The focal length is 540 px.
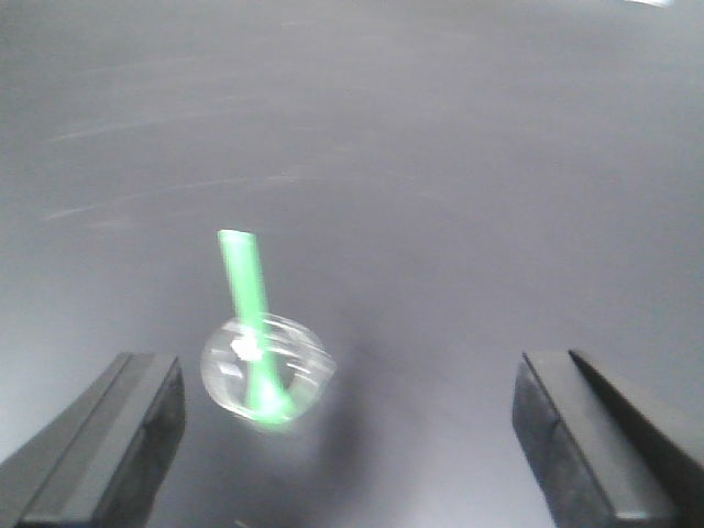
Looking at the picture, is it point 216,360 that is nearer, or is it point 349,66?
point 216,360

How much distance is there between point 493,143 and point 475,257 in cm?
9.7

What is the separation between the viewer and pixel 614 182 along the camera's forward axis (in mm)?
376

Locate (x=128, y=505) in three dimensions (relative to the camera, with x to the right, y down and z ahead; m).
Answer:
(-0.031, 0.037, 0.077)

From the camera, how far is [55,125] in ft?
1.297

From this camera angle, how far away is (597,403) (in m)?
0.092

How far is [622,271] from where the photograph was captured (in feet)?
1.121

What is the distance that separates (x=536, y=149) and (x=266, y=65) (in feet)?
0.707

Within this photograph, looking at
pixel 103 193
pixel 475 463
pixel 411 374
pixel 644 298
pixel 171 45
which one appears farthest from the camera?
pixel 171 45

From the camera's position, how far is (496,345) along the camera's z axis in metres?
0.316

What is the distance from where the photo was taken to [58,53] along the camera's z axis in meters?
0.432

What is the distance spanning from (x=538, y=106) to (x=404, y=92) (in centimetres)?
10.1

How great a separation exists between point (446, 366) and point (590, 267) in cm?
11.6

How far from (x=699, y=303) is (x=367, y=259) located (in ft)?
0.663

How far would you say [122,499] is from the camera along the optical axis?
0.248 ft

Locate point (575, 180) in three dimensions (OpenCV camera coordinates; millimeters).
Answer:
(156, -45, 377)

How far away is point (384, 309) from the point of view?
1.072 ft

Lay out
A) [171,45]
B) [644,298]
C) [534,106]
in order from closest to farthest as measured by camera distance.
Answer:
[644,298] → [534,106] → [171,45]

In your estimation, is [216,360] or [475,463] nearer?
[475,463]

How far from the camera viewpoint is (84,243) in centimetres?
34.8

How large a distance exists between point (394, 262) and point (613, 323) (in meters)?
0.134

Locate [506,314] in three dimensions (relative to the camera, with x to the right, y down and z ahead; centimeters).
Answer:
(9.4, 4.1, 32.6)

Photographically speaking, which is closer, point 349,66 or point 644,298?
point 644,298
